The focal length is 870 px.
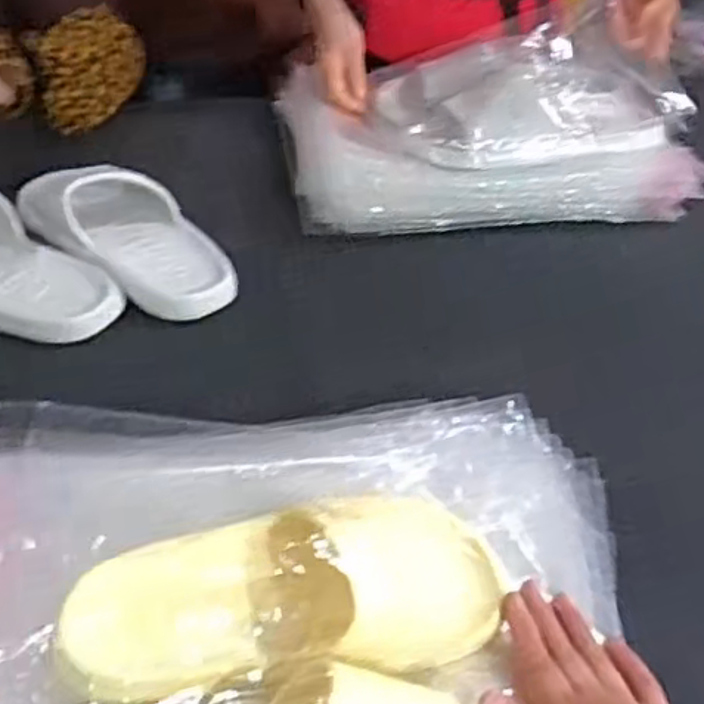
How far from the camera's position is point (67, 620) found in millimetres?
474

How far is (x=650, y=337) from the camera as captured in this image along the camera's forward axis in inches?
38.47

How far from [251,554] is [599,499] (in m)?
0.226

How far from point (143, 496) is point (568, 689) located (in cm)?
27.4

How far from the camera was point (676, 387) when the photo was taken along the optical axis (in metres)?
1.000

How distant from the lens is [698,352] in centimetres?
98.8

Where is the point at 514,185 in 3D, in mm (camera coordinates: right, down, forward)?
(163, -167, 853)

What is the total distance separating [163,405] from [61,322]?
108 mm

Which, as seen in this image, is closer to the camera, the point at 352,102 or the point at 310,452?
the point at 310,452

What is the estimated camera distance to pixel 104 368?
0.724 m

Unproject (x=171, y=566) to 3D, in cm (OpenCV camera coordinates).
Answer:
(-10.0, 11.9, 49.7)

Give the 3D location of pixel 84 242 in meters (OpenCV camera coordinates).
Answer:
(-0.236, -0.097, 0.773)

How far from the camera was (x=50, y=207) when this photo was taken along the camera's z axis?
0.827m

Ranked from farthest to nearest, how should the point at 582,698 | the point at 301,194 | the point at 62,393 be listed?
the point at 301,194
the point at 62,393
the point at 582,698

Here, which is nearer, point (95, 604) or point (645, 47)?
point (95, 604)

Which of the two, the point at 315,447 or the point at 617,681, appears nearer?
the point at 617,681

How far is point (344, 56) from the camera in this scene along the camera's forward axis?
3.182ft

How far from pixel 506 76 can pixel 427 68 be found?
0.120 m

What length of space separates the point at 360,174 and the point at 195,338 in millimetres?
232

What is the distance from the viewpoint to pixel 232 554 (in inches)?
19.82

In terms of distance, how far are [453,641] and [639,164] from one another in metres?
0.560

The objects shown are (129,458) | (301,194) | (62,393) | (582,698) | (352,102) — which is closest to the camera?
(582,698)

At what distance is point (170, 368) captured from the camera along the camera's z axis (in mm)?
737
